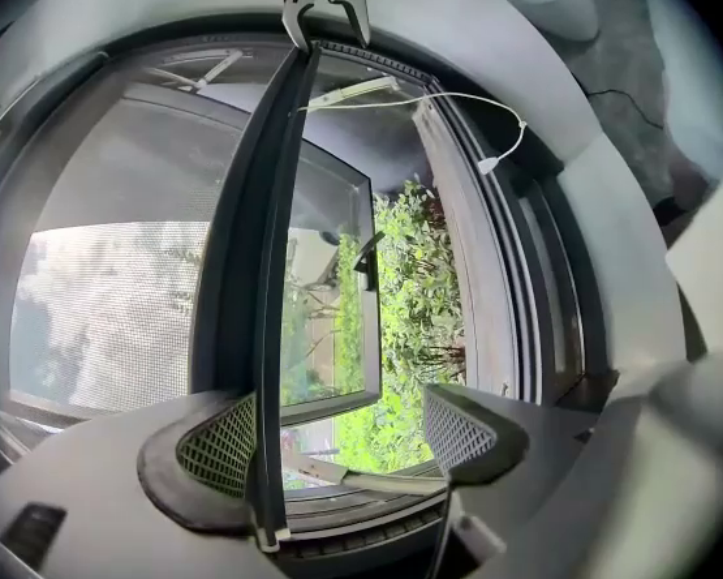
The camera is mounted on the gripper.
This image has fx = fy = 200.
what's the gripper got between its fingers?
it's around the edge of a dark upright frame, which sits right by the left finger.
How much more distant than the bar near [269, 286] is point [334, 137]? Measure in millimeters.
370
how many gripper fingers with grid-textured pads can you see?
there are two of them, one on each side near the bottom.
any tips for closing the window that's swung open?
pull it in slowly by the handle or frame, and keep the cord and fingers clear so nothing gets pinched.
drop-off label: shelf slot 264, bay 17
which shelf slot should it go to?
slot 264
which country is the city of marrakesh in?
morocco
